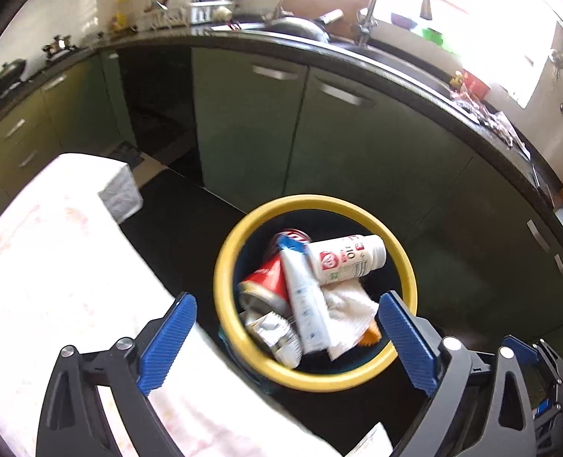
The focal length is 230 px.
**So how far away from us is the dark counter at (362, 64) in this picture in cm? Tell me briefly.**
Around 37.1 centimetres.

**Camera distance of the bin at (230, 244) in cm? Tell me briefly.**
It's roughly 24.8 centimetres from the lens.

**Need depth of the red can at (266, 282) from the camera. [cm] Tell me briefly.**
Approximately 23.0 centimetres.

